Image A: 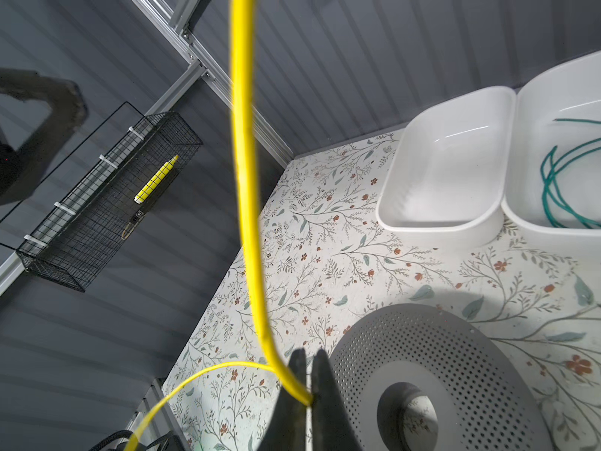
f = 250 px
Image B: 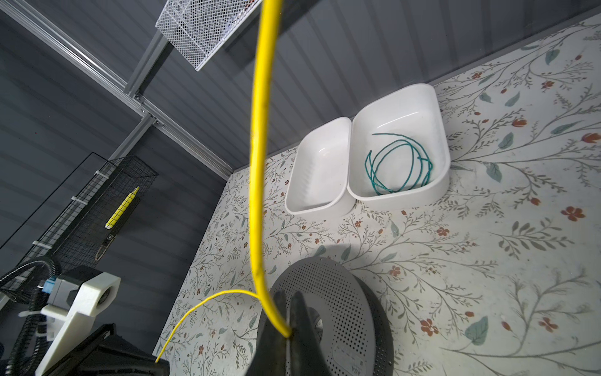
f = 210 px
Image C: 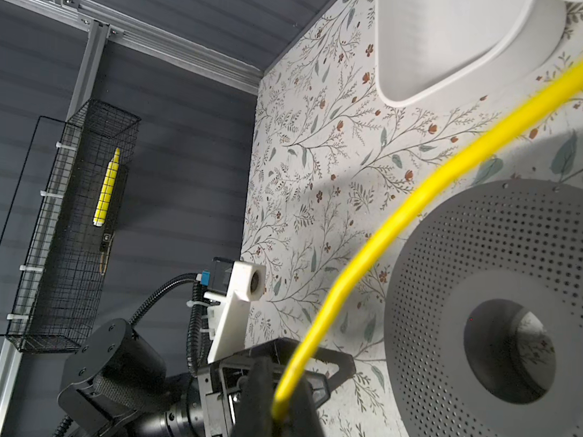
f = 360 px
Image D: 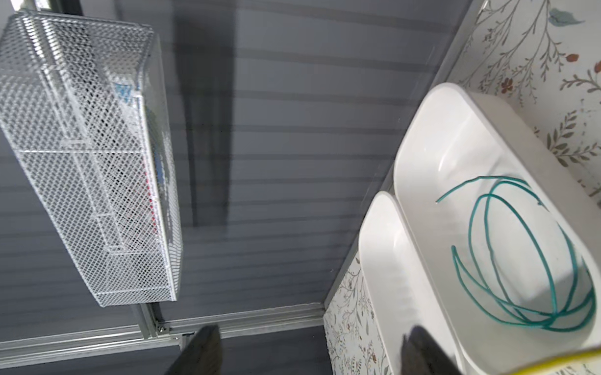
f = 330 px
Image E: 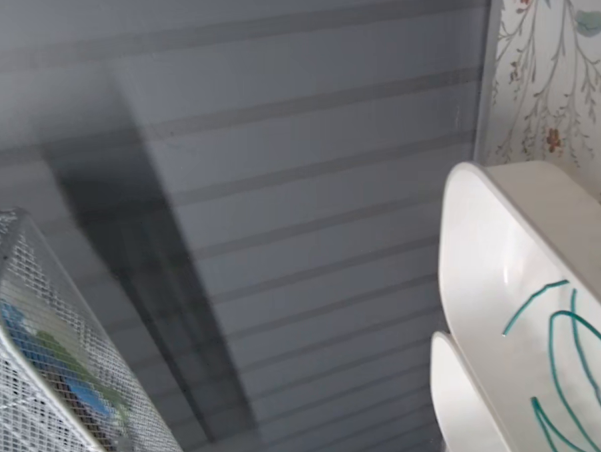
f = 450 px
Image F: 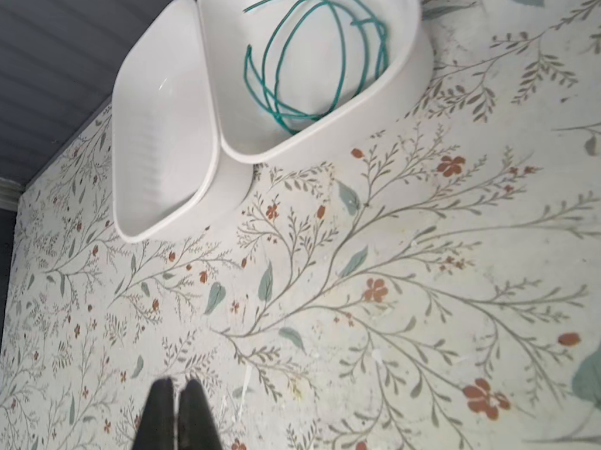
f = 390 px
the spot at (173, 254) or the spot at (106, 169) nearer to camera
The spot at (173, 254).
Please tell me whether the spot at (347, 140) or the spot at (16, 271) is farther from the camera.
The spot at (16, 271).
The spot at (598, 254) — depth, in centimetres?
Roughly 25.0 centimetres.
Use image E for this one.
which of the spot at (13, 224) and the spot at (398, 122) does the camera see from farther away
The spot at (398, 122).
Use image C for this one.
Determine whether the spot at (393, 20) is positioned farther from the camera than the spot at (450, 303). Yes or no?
Yes.
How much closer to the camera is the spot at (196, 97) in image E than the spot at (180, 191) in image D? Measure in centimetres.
19.2 centimetres.
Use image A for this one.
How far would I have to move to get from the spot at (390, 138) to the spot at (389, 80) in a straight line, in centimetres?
Roughly 11.5 centimetres.
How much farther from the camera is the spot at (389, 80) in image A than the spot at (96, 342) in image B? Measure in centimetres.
30.4 centimetres.
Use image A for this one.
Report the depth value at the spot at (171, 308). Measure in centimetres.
Roughly 70.1 centimetres.
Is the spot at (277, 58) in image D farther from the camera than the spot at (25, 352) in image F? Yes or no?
No.
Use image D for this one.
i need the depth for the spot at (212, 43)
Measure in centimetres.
Roughly 37.5 centimetres.
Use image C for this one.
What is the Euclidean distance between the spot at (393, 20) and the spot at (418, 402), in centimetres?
Roughly 35.6 centimetres.
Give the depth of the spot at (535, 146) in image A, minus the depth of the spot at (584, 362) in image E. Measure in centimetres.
5.8 centimetres.
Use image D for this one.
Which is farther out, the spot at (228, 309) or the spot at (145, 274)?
The spot at (228, 309).
